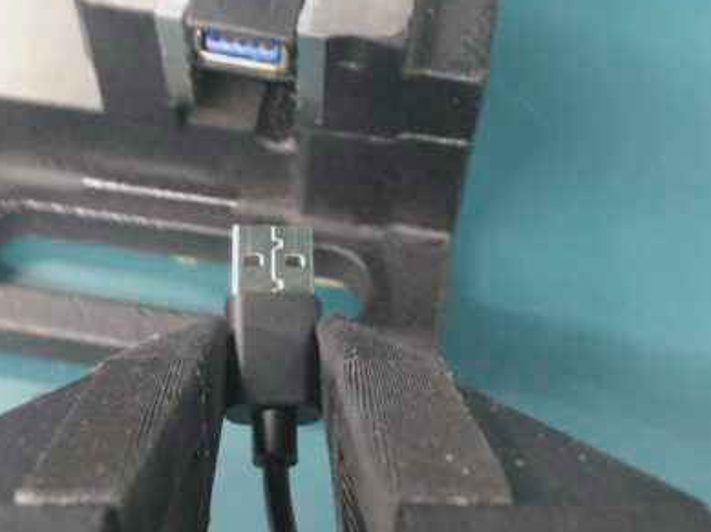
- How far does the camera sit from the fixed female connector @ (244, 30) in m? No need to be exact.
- It's about 0.19 metres away.
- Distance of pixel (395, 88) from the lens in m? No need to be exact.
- 0.20 metres, roughly.
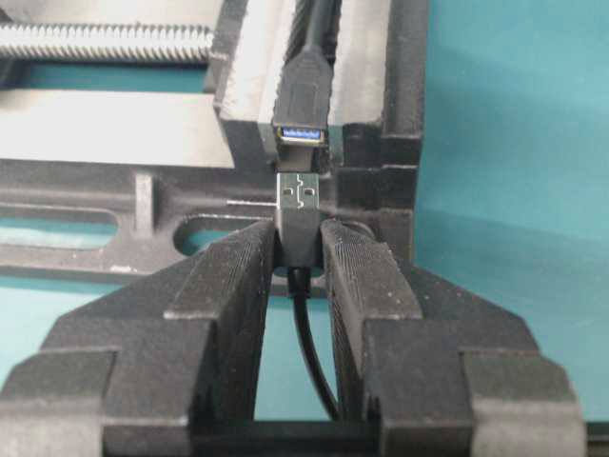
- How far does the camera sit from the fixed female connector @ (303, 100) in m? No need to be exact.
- It's about 0.21 metres away.
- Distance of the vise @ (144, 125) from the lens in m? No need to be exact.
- 0.24 metres, roughly.
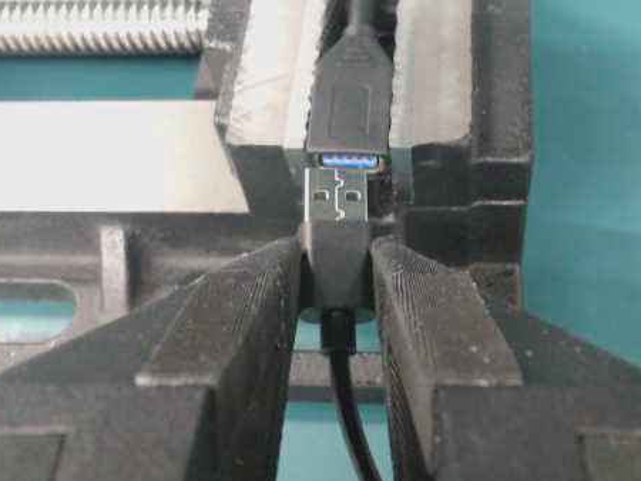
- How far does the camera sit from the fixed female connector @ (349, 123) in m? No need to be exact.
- It's about 0.20 metres away.
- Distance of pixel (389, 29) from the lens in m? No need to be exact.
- 0.23 metres, roughly.
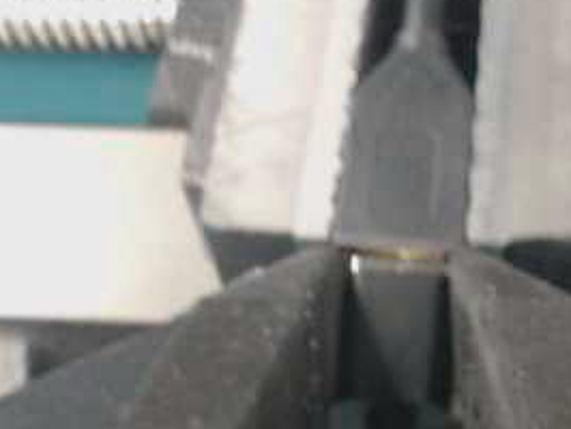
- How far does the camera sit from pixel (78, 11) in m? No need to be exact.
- It's about 0.24 metres away.
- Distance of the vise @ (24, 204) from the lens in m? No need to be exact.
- 0.23 metres, roughly.
